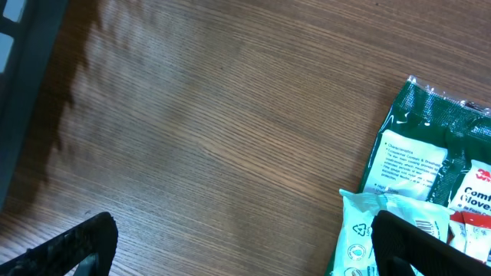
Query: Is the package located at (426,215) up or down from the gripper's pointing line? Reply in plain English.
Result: For pointing at the package located at (426,215), the required vertical shift in gripper coordinates is down.
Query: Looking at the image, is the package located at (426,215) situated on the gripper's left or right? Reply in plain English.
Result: With the gripper as reference, the package located at (426,215) sits to the right.
